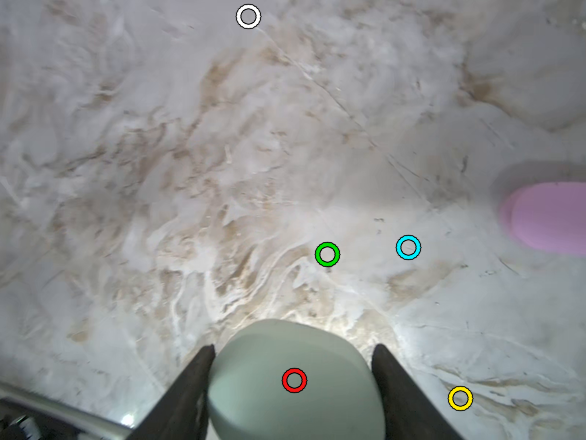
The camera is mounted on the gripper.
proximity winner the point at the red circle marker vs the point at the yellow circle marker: the point at the red circle marker
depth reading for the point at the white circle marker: 0.235 meters
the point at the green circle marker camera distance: 0.221 meters
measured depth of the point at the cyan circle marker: 0.199 meters
